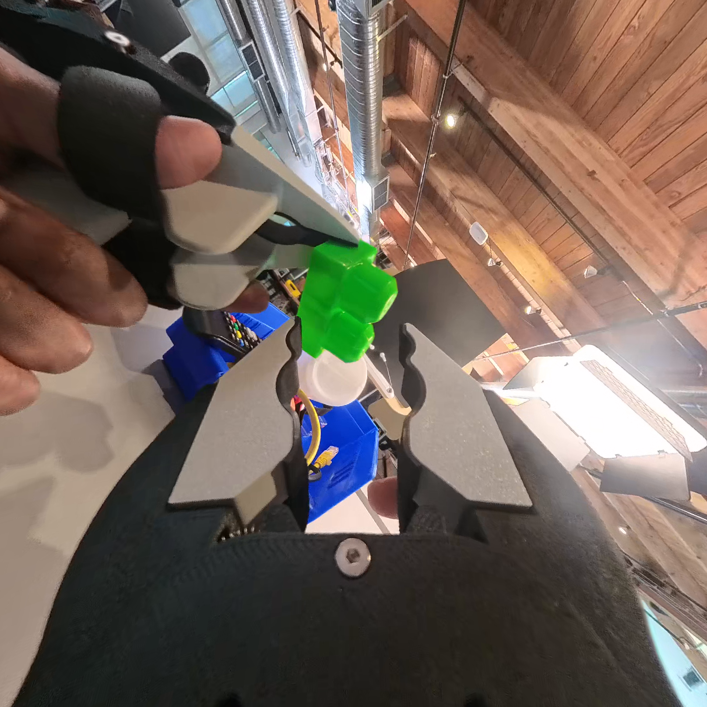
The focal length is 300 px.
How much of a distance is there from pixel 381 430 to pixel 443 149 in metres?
3.52

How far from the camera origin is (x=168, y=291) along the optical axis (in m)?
0.13

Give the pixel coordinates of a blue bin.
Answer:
[344, 451]

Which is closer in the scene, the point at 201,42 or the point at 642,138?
the point at 642,138

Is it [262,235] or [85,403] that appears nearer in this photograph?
[262,235]

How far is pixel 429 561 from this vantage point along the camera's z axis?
0.164 feet

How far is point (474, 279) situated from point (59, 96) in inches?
200.70

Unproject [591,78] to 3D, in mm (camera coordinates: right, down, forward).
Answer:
(1638, -1894, 2042)

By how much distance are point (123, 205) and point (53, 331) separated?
0.145 feet

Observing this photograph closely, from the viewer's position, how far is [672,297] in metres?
2.09

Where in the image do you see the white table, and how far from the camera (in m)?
(76,440), 0.160 m

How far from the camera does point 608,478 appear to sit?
2.032 ft

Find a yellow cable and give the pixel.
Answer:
[315, 428]

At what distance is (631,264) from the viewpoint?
2.20m

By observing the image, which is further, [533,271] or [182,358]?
[533,271]

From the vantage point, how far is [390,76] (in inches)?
145.94

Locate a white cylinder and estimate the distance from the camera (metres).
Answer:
(333,379), 0.323 metres

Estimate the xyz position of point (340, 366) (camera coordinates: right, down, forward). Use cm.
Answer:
(-1.4, 1.5, 32.7)

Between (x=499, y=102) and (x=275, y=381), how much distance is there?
3178 millimetres

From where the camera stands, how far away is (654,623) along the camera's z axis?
4.58m

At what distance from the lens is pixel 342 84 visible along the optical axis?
472.5cm

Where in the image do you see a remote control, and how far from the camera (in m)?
(237, 329), 0.277 m
